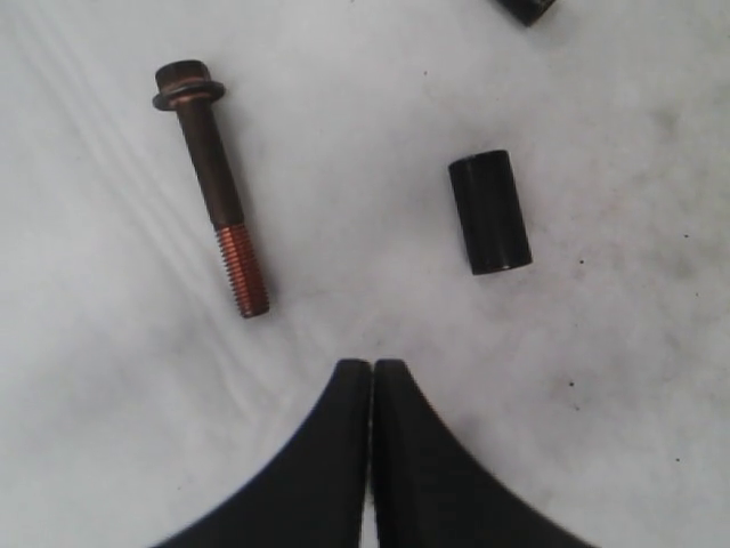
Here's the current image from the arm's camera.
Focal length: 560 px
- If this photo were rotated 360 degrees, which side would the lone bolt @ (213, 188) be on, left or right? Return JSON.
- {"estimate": "left"}
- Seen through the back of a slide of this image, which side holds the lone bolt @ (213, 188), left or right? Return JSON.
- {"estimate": "right"}
